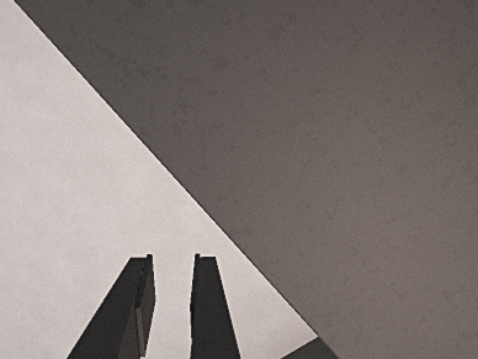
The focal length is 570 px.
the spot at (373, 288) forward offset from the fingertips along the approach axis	9.4 in
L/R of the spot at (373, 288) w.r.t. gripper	right
